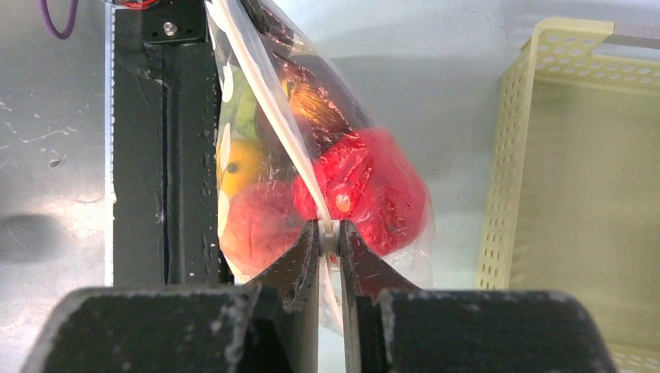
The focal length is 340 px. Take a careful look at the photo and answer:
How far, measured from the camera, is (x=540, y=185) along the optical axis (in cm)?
34.7

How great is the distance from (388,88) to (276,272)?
1.038 feet

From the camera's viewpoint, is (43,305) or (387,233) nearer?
(387,233)

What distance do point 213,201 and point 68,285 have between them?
18.7 cm

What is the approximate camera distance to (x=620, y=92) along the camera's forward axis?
0.350 m

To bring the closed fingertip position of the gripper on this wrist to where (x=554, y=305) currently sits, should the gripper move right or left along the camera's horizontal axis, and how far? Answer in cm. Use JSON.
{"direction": "right", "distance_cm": 2.3}

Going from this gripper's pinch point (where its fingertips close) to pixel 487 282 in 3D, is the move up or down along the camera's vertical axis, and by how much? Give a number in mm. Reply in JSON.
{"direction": "down", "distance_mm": 71}

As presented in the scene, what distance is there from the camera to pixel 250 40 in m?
0.132

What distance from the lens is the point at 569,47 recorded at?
0.301m

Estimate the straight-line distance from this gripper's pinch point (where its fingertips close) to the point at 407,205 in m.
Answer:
0.048

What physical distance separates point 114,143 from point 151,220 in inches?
3.89

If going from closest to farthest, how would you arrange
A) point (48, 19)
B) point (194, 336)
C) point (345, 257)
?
point (194, 336)
point (345, 257)
point (48, 19)

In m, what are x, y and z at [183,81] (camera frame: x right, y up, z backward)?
(-0.169, 0.121, -0.377)

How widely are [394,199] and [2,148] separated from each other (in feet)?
1.520

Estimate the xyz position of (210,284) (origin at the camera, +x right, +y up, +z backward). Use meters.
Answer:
(-0.131, -0.104, -0.359)

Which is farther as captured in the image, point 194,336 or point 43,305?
point 43,305

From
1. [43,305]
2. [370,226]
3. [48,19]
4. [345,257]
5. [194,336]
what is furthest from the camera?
[43,305]

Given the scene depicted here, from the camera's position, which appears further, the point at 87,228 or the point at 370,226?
the point at 87,228

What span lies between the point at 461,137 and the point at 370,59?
0.432 feet

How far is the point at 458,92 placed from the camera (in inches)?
14.21

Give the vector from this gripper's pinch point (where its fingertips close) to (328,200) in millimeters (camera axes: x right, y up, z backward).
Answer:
(-1, 11, -12)

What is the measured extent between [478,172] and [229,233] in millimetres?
273

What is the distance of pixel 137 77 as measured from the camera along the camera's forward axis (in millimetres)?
379

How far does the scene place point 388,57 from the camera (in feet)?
1.206

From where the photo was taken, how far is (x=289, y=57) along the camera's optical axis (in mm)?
166

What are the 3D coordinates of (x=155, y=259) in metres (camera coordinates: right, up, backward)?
(-0.193, -0.078, -0.362)

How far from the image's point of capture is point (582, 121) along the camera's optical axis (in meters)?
0.350
